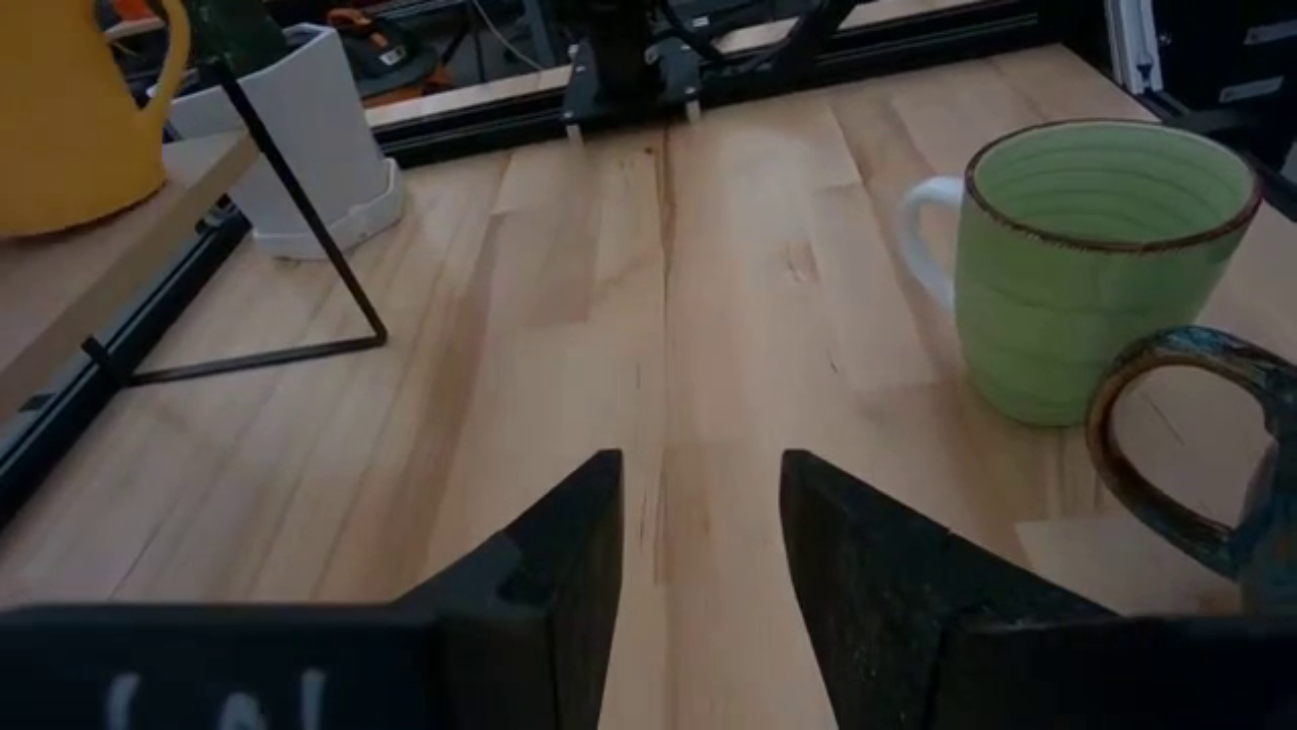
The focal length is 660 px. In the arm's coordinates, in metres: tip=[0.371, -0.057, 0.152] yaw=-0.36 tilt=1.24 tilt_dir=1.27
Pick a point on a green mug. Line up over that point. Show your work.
Green mug: at (1097, 256)
Going straight down, the gripper lands: below the picture
Gap right in the picture ~ 0.126 m
Gap up in the picture ~ 0.111 m
Picture right, in the arm's axes = (cos(yaw), sin(yaw)) = (cos(-0.36), sin(-0.36)) = (0.936, -0.352)
Picture up, in the arm's axes = (-sin(yaw), cos(yaw)) = (0.352, 0.936)
Move = gap right * picture right + gap up * picture up = 0.126 * (0.936, -0.352) + 0.111 * (0.352, 0.936) = (0.157, 0.060) m
New position = tip + move = (0.371, -0.057) + (0.157, 0.060) = (0.528, 0.003) m
Length of the move = sqrt(0.157**2 + 0.060**2) = 0.168 m
Already lined up (within 0.02 m)? 0.168 >= 0.02, so no
